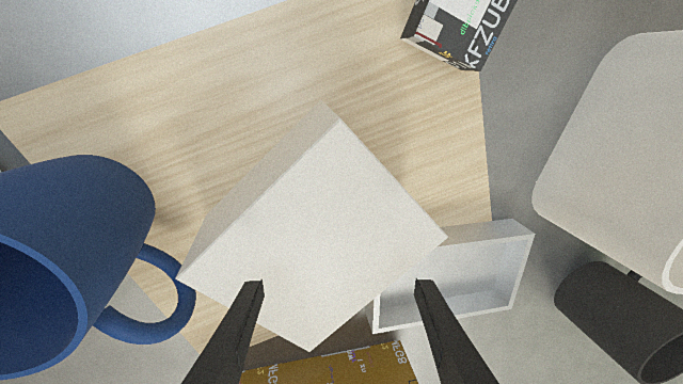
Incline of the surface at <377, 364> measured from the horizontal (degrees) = 90°
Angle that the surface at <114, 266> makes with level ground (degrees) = 89°
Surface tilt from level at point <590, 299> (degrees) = 89°
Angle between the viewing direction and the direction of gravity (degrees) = 27°
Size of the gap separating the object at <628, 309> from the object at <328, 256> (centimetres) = 22.5 cm
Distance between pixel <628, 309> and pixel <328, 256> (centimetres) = 28.9 cm
